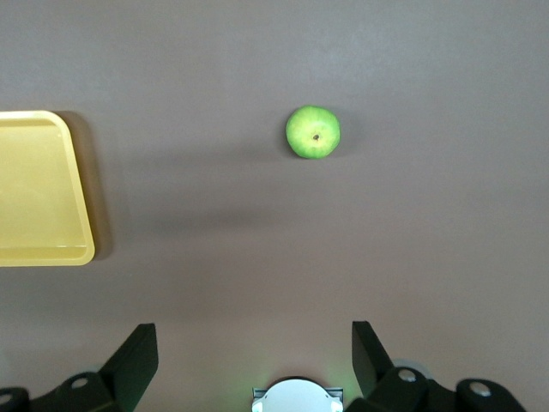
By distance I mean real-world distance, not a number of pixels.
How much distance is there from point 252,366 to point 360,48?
24.07 inches

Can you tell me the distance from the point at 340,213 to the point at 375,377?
0.45 m

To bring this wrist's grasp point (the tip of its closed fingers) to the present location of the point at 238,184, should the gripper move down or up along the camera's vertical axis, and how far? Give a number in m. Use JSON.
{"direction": "up", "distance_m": 0.097}

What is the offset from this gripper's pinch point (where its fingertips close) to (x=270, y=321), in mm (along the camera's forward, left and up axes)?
(470, 0, -158)

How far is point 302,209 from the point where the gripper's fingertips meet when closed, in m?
0.40

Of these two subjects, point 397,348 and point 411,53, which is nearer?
point 411,53

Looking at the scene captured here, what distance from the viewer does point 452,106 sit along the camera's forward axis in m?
0.50

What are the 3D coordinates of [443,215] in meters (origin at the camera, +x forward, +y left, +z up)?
(0.552, -0.278, -0.013)

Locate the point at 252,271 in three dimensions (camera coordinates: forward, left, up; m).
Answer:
(0.602, 0.043, -0.116)

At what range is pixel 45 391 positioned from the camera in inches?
28.29

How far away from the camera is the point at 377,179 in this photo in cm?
53.9

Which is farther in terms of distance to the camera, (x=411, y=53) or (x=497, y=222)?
(x=497, y=222)

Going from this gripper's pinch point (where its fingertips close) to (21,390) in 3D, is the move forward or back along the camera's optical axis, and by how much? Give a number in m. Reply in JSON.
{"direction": "back", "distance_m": 0.063}

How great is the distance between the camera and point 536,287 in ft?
1.93

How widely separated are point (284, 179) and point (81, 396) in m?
0.47

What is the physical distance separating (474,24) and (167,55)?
1.455 ft

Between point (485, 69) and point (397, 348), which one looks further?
point (397, 348)

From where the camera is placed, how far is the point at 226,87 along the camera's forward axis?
50.4 centimetres

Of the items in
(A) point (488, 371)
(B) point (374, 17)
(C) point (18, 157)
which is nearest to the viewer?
(B) point (374, 17)

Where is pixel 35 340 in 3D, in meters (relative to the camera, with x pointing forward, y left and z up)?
(0.675, 0.495, -0.273)

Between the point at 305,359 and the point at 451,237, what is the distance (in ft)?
1.19

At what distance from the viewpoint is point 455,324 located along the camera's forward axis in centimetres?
61.9

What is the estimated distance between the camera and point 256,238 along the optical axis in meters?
0.58

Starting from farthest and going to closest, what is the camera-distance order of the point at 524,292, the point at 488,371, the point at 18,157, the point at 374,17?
1. the point at 488,371
2. the point at 524,292
3. the point at 18,157
4. the point at 374,17

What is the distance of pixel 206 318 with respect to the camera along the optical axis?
640mm

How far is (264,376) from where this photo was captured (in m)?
0.68

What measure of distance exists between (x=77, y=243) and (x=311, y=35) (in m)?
0.53
